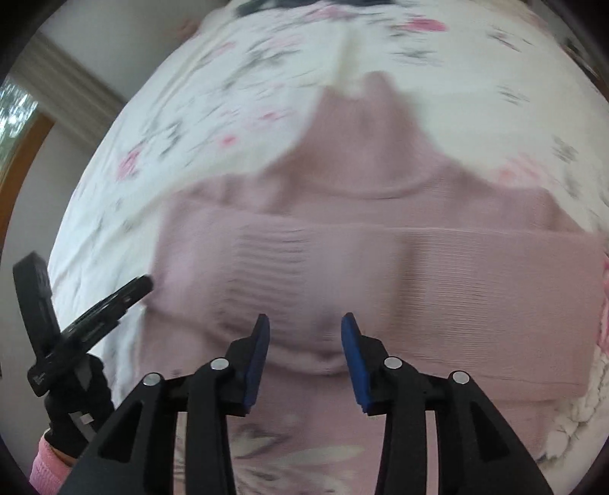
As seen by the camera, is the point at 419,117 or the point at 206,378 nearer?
the point at 206,378

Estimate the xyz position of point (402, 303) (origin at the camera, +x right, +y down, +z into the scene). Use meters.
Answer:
(0.071, 0.032, 0.158)

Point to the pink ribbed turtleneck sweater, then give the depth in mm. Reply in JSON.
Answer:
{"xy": [381, 267], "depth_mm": 172}

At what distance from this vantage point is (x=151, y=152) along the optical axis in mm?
348

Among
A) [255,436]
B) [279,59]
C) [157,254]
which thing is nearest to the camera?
[255,436]

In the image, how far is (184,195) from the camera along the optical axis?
26.7 centimetres

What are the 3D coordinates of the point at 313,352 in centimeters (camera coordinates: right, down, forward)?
(0.6, 7.1, 16.9)

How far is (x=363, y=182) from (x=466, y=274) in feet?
0.395

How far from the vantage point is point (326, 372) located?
0.527 ft

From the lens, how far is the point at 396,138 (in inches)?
7.40

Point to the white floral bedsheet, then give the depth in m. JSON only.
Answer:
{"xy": [213, 114], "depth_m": 0.314}

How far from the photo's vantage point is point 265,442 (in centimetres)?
15.2

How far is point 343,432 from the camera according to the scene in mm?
140

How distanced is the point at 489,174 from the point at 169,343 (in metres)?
0.364

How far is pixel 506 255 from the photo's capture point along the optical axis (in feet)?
0.422

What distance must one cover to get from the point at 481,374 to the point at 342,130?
0.866 feet

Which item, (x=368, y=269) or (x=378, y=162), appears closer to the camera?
(x=368, y=269)

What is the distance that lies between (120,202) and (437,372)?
498 millimetres

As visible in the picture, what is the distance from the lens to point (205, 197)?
25.6cm
